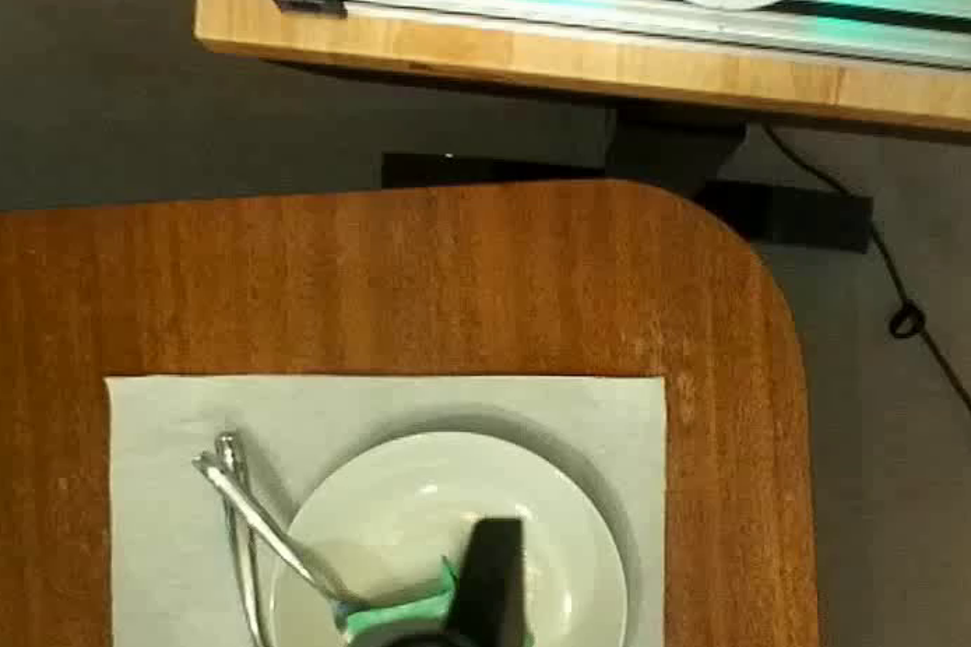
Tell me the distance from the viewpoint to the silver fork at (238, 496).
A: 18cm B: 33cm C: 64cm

C

